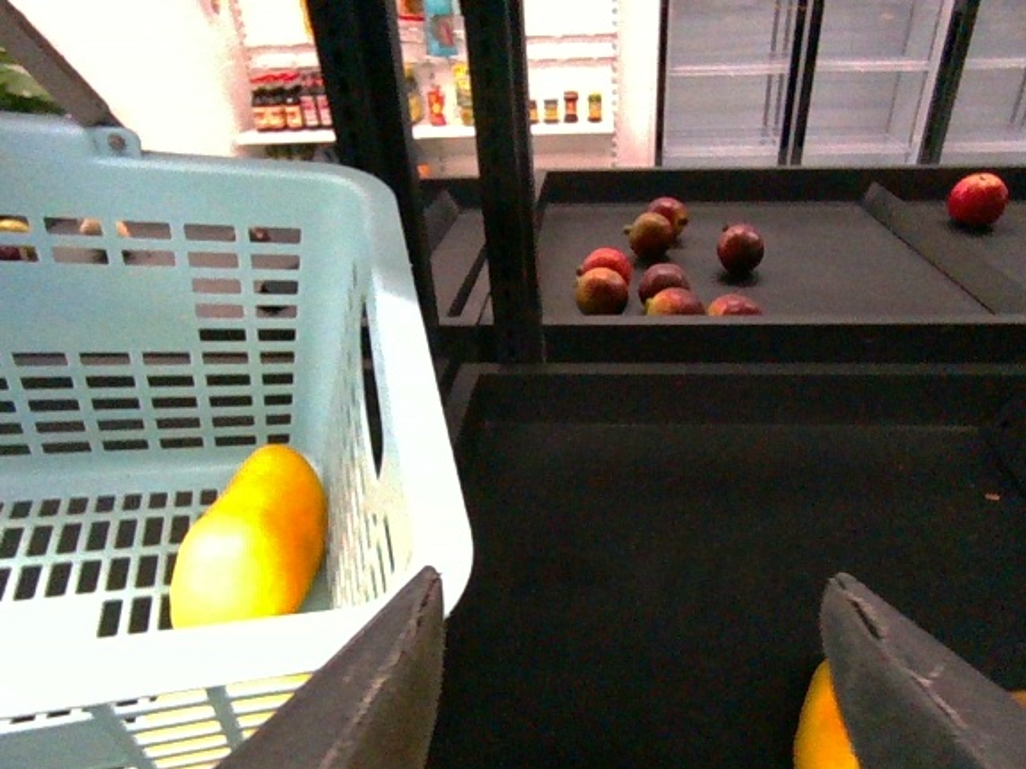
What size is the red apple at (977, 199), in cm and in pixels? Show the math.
Physical size ≈ 9.3 cm
Endpoints: (977, 173), (977, 227)
Apparent size = 227 − 173 = 54 px
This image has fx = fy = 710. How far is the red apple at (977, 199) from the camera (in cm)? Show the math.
Distance = focal length × physical size ÷ apparent size = 710 × 9.3 ÷ 54 = 122.3 cm
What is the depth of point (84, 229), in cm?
35.2
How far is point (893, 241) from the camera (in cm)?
126.3
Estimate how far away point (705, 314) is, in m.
0.965
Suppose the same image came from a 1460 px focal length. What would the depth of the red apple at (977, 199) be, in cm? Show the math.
Distance = focal length × physical size ÷ apparent size = 1460 × 9.3 ÷ 54 = 251.4 cm
